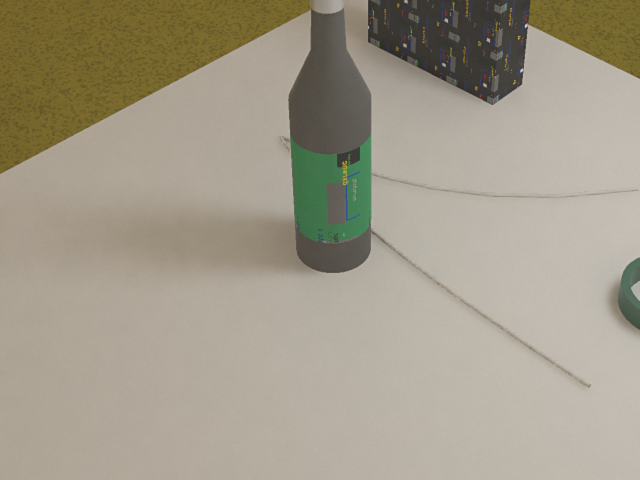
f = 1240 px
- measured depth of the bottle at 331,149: 1.12 m
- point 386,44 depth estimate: 1.50 m
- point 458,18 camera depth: 1.39 m
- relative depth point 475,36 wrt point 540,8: -1.93 m
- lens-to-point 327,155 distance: 1.13 m
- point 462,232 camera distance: 1.26 m
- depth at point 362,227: 1.20 m
